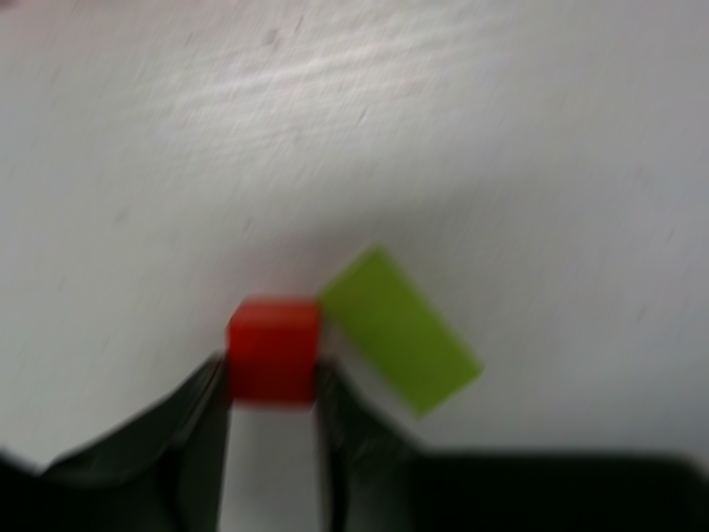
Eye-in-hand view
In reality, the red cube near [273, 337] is 0.026 m wide.
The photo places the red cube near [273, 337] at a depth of 0.142 m.
